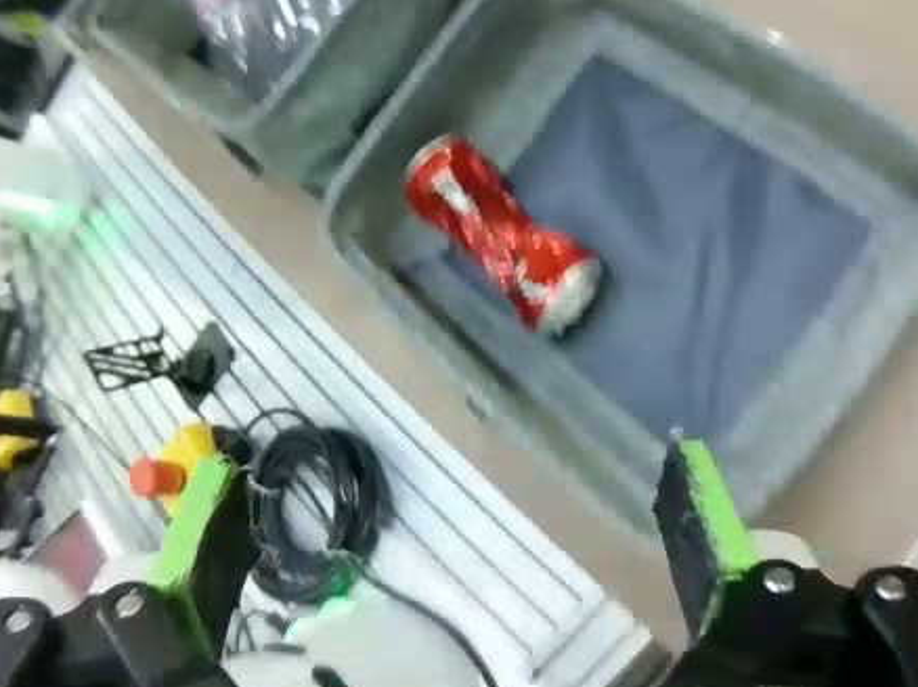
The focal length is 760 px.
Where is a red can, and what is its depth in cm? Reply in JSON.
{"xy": [499, 239], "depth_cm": 41.2}
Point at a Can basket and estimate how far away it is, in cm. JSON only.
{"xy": [851, 197], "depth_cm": 35.7}
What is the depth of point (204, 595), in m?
0.107
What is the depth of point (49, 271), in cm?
94.8
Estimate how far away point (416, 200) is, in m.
0.440
